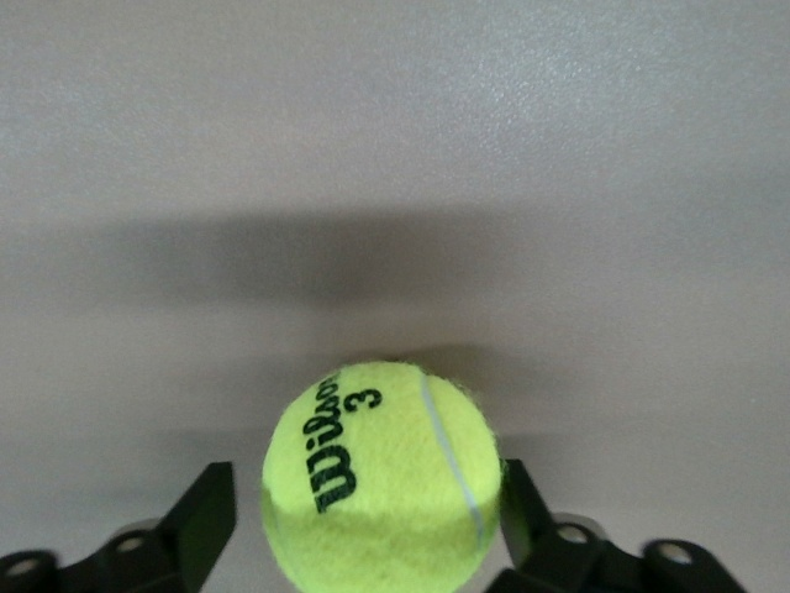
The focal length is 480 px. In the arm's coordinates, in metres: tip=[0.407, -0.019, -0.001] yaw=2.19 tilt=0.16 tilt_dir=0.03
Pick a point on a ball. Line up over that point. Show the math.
Ball: at (384, 463)
Spot straight below the gripper: (368, 462)
Offset right in the picture ≈ 0.011 m
Offset up in the picture ≈ 0.035 m
Picture right, in the arm's axes = (cos(yaw), sin(yaw)) = (cos(2.19), sin(2.19)) = (-0.580, 0.814)
Picture up, in the arm's axes = (-sin(yaw), cos(yaw)) = (-0.814, -0.580)
Move = offset right · picture right + offset up · picture up = 0.011 · (-0.580, 0.814) + 0.035 · (-0.814, -0.580) = (-0.035, -0.011) m
Target = tip + move = (0.407, -0.019) + (-0.035, -0.011) = (0.372, -0.030) m
Distance to move = √((-0.035)² + (-0.011)²) = 0.037 m
Lined up before the move (within 0.02 m)? 0.037 ≥ 0.02, so no
